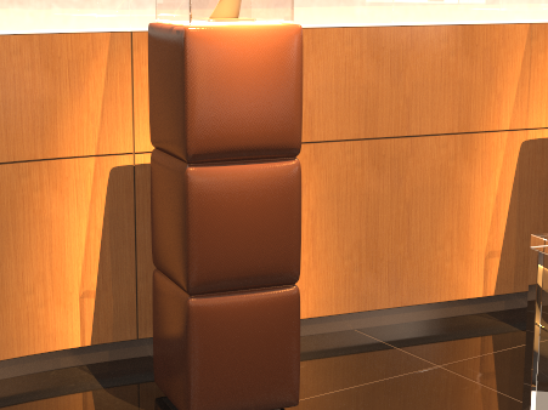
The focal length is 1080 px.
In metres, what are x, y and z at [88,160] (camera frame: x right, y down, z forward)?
(-0.78, -0.19, 4.48)

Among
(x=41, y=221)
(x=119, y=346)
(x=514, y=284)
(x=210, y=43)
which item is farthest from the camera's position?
(x=514, y=284)

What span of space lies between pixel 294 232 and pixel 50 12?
1.34 m

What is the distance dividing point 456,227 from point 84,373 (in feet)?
6.32

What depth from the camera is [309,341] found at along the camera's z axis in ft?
16.6

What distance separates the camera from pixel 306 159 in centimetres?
489

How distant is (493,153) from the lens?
5.29 meters

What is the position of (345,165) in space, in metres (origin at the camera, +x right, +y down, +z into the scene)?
(0.33, -0.18, 4.98)

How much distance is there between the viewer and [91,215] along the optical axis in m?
4.54

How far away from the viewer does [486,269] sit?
17.7 feet

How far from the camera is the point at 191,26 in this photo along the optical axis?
3753mm

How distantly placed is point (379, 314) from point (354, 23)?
1.42 meters

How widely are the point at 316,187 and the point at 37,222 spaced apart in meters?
1.29

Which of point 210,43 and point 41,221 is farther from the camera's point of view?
point 41,221

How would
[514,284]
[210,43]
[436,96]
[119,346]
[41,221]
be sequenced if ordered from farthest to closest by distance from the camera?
[514,284]
[436,96]
[119,346]
[41,221]
[210,43]

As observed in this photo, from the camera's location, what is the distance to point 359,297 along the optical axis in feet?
16.9

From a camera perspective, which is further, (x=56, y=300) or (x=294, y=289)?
(x=56, y=300)

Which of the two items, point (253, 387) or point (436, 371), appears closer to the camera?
point (253, 387)

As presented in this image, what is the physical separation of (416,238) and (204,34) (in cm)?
188

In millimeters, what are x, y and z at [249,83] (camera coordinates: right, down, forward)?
(-87, -435, 3829)

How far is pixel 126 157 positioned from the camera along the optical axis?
4555mm

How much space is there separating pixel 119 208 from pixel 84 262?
0.91 ft

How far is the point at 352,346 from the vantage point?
499cm
